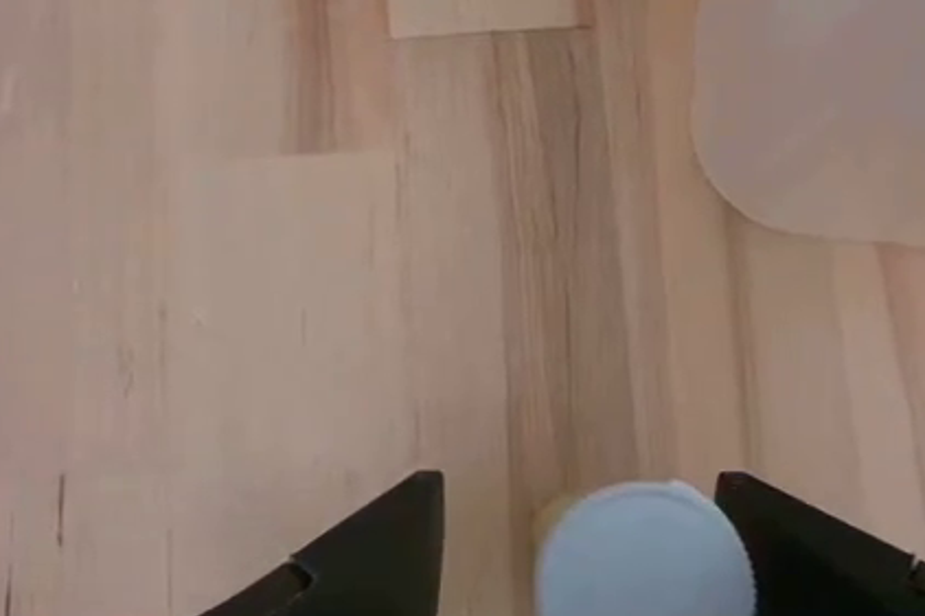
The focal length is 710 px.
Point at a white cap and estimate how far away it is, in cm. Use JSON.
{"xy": [645, 582], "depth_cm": 8.0}
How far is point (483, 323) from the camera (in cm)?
14.5
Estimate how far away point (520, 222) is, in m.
0.150
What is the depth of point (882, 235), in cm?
14.4
